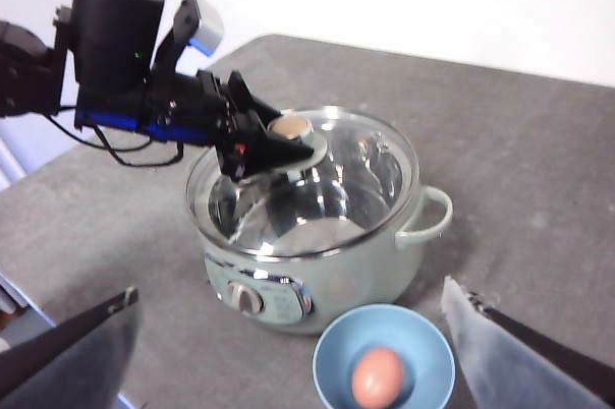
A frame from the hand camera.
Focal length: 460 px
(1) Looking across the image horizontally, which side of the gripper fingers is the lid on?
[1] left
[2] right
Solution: [2]
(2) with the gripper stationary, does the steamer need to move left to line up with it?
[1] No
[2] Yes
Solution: [2]
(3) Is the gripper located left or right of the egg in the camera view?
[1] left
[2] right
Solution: [1]
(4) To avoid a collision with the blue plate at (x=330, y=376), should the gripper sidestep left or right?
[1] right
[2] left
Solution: [2]
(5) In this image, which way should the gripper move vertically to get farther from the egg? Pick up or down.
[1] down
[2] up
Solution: [2]
